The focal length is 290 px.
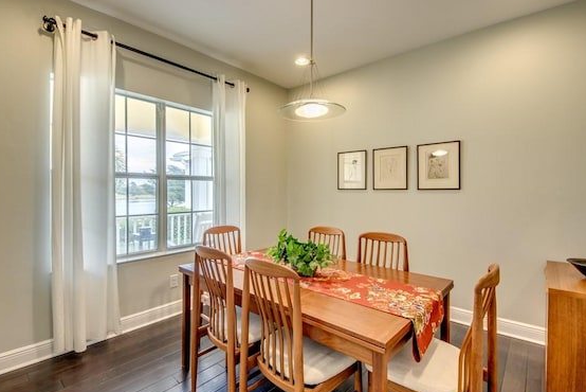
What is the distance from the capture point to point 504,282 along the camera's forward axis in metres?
2.67

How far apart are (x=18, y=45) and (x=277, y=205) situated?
121 inches

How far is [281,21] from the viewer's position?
266 cm

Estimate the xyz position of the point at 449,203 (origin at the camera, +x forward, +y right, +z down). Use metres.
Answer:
(2.96, 1.60, 0.08)

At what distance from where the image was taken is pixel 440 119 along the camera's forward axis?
9.84 feet

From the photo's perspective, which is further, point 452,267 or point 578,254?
point 452,267

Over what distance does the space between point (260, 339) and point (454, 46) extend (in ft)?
10.5

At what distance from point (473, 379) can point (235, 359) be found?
1.18 metres

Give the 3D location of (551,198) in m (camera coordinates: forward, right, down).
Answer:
(2.45, 2.18, 0.02)

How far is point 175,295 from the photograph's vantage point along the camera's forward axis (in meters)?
3.12

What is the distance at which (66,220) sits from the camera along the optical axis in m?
2.25

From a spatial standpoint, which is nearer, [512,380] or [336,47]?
[512,380]

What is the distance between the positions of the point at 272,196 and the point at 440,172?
2.19m

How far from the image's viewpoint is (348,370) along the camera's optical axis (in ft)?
4.87

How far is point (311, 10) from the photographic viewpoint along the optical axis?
242cm

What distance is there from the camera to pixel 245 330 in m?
1.55

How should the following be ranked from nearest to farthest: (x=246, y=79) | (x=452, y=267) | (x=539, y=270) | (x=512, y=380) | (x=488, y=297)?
1. (x=488, y=297)
2. (x=512, y=380)
3. (x=539, y=270)
4. (x=452, y=267)
5. (x=246, y=79)

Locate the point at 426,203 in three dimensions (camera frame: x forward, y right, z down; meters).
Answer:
(3.11, 1.43, 0.08)

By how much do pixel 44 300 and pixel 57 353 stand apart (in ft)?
1.41

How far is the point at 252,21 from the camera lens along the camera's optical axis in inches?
105

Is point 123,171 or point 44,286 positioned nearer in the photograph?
point 44,286

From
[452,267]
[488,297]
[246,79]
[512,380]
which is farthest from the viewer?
[246,79]

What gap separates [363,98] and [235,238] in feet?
7.53
